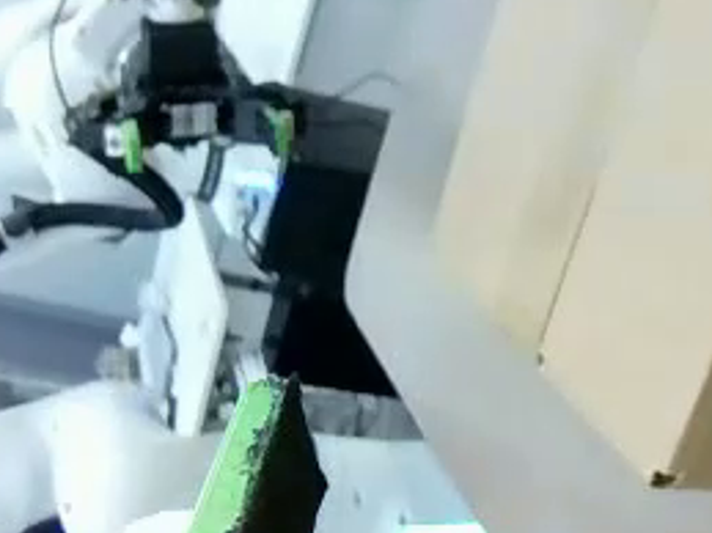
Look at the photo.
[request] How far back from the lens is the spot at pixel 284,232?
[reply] approx. 186.1 cm
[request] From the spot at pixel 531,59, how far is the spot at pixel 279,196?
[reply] approx. 138.1 cm
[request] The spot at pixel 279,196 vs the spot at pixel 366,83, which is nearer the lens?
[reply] the spot at pixel 279,196
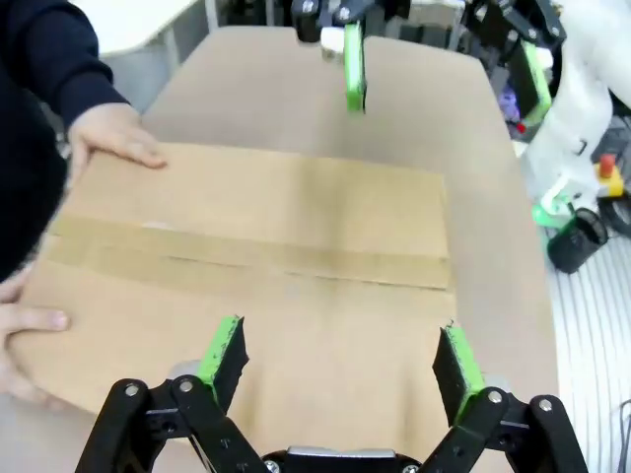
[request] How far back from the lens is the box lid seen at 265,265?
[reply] approx. 24.7 cm
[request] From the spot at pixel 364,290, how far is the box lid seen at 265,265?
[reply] approx. 7.0 cm
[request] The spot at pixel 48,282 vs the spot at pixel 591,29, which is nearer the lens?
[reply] the spot at pixel 48,282
